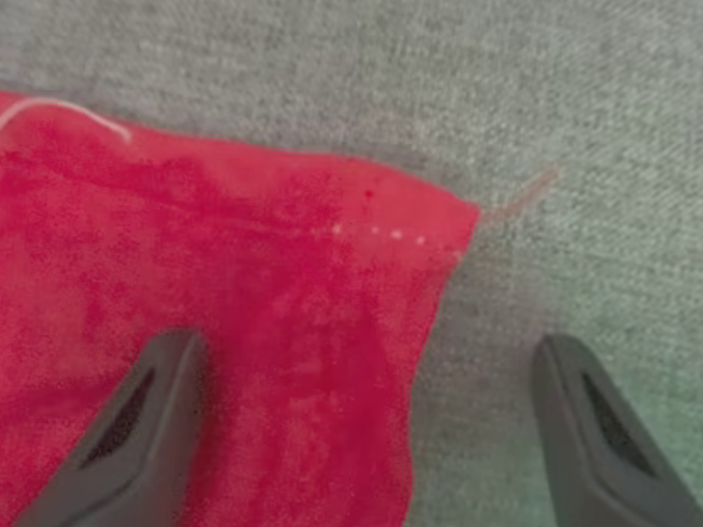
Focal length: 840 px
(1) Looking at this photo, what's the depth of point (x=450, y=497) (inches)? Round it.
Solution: About 4 in.
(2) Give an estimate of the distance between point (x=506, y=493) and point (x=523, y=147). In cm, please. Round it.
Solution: About 4 cm.
